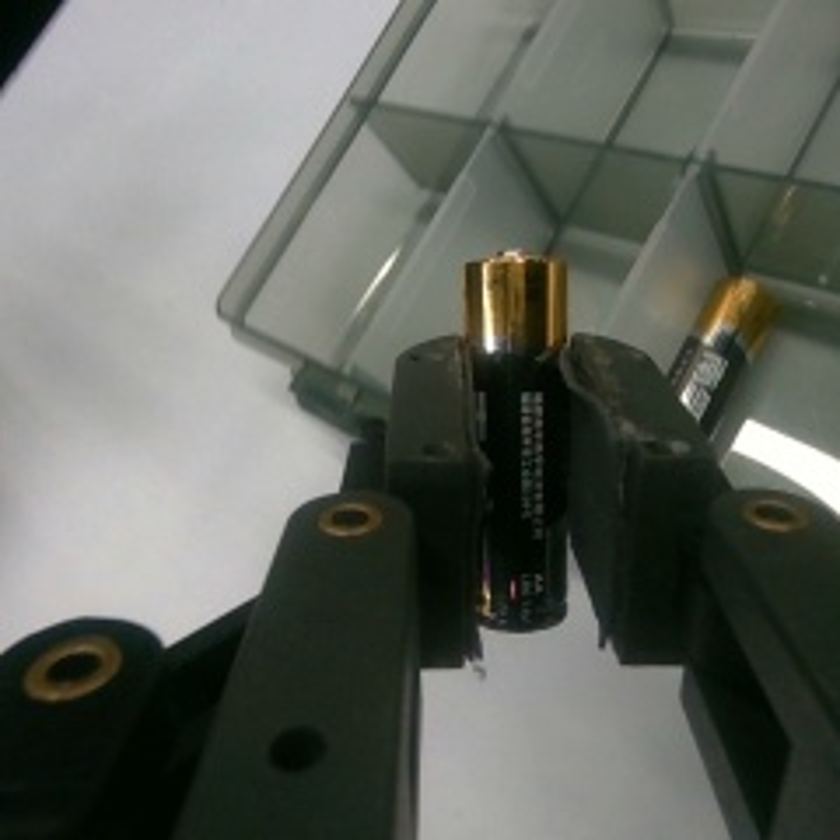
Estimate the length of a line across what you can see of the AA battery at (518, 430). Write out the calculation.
Real size ≈ 5.0 cm
Opposite edges: (514, 253), (524, 627)
Size in the image = √((524 − 514)² + (627 − 253)²) = 374 px
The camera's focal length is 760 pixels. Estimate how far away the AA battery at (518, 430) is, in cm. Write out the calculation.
Depth = focal length × real size ÷ size in the image = 760 × 5.0 ÷ 374 = 10.2 cm
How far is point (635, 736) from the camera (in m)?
0.146
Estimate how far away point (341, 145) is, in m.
0.192
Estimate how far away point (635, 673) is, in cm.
15.0
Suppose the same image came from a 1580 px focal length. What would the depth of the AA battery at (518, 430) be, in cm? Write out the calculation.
Depth = focal length × real size ÷ size in the image = 1580 × 5.0 ÷ 374 = 21.1 cm
